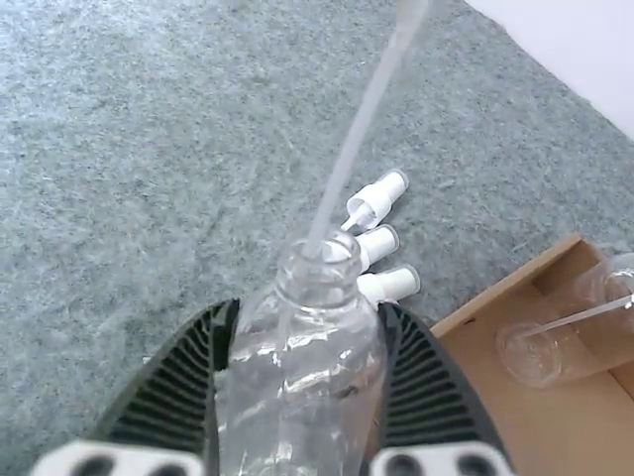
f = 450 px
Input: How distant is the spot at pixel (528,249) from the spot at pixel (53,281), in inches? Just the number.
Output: 11.7
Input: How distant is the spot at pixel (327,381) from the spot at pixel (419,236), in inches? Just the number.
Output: 7.6
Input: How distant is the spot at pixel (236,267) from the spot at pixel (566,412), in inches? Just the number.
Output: 8.1
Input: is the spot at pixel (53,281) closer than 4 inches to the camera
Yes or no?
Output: No
